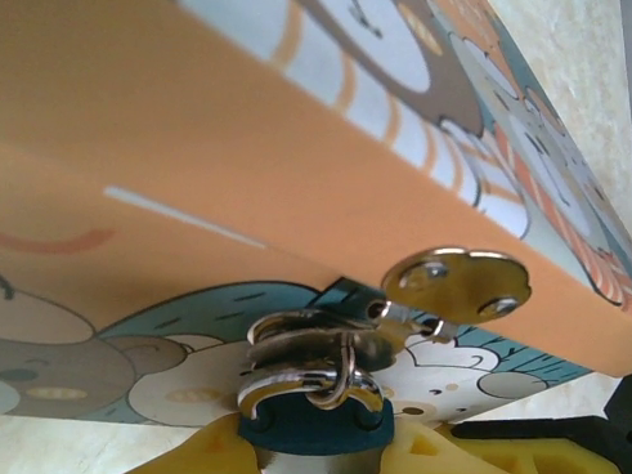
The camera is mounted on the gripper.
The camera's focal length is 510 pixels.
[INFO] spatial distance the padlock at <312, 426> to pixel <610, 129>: 521 millimeters
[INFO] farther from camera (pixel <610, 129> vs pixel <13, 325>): pixel <610, 129>
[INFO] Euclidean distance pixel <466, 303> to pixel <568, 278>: 14 millimeters
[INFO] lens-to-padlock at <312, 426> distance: 80 millimeters
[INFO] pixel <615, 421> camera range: 140 millimeters
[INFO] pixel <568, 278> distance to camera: 63 millimeters
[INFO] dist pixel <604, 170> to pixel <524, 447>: 427 millimeters
